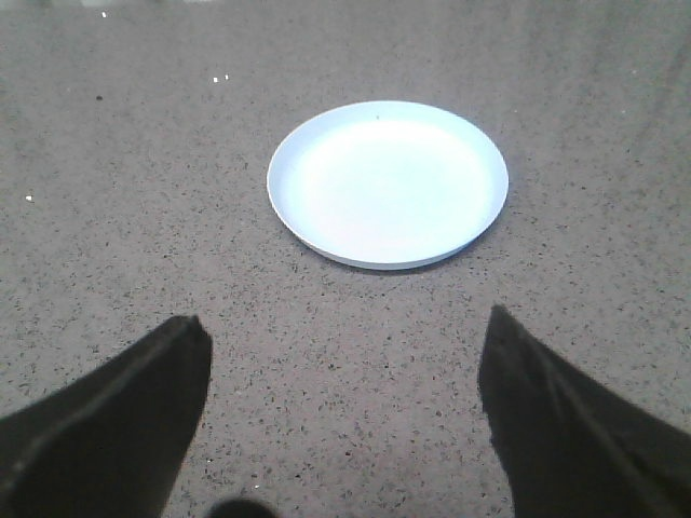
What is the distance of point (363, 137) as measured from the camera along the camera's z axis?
468 mm

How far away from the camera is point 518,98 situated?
0.50 meters

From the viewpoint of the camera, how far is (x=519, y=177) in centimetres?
42.9

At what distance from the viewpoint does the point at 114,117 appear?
505 millimetres

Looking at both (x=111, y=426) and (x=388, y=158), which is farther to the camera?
(x=388, y=158)

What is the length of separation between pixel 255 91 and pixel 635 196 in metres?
0.35

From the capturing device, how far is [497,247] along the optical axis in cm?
38.2

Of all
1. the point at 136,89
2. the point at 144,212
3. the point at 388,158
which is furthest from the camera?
the point at 136,89

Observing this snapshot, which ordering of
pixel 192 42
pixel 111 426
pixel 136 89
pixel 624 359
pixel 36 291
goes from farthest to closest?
pixel 192 42 → pixel 136 89 → pixel 36 291 → pixel 624 359 → pixel 111 426

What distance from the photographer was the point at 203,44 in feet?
1.94

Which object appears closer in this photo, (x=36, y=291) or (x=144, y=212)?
(x=36, y=291)

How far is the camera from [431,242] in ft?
1.26

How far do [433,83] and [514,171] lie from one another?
14.1 centimetres

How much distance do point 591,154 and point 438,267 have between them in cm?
17.8

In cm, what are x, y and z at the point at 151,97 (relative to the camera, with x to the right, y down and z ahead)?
(-19.2, -13.6, 52.5)

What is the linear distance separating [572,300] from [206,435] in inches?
9.53

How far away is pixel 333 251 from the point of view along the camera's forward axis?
373 mm

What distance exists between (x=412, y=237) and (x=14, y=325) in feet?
0.91

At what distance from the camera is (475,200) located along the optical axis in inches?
16.09

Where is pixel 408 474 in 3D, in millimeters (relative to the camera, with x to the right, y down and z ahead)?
(33, 126, 281)

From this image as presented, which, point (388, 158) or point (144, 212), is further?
point (388, 158)

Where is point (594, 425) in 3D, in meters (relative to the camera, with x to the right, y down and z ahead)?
(0.035, 0.027, 0.076)

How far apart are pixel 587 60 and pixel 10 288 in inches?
21.63
